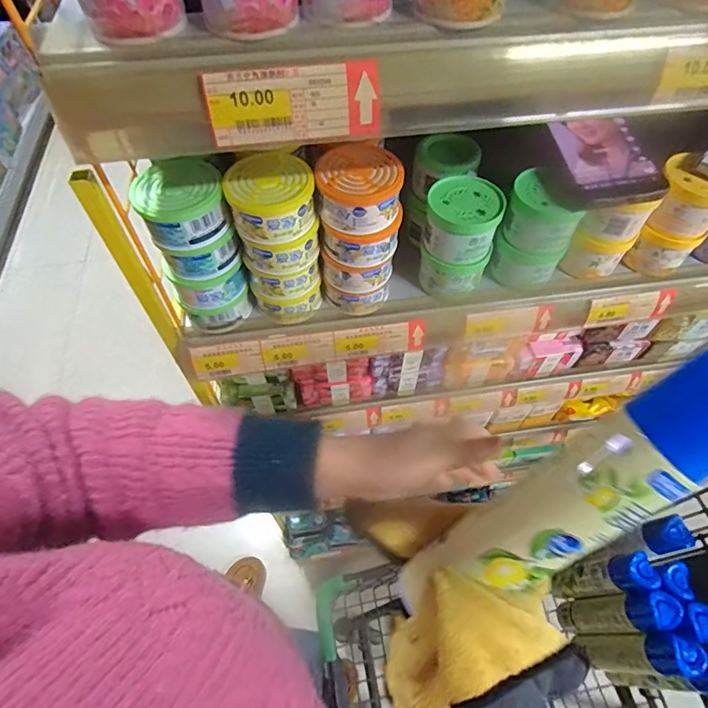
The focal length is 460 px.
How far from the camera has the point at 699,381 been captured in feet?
0.762

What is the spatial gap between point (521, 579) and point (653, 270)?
360 mm

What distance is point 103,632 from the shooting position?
7.37 inches

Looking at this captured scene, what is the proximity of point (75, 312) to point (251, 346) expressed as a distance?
1.640m

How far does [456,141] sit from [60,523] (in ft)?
1.431

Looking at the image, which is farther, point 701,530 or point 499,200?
point 701,530

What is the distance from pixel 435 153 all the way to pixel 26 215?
83.18 inches

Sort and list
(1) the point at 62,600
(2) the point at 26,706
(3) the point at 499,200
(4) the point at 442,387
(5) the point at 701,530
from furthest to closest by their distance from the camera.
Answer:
(5) the point at 701,530 > (4) the point at 442,387 > (3) the point at 499,200 > (1) the point at 62,600 > (2) the point at 26,706

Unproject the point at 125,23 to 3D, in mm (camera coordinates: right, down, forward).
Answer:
(-116, -168, 235)

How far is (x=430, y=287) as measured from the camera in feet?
1.521

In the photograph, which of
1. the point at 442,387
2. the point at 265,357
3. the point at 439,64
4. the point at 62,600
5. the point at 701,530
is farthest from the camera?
the point at 701,530

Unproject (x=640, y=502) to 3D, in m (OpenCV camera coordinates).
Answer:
(0.145, 0.075, 0.233)

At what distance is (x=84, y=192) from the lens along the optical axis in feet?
0.991

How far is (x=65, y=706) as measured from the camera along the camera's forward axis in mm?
162

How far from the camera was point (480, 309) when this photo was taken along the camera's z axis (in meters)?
0.469

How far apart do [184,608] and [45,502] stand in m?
0.112

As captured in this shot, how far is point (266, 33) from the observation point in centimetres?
24.5

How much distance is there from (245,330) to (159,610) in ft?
0.926

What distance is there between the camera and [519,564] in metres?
0.265

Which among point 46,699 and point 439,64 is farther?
point 439,64

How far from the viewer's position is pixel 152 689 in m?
0.188

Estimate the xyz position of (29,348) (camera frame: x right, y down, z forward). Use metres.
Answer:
(-1.167, -0.019, 1.669)

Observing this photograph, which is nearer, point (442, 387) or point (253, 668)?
point (253, 668)
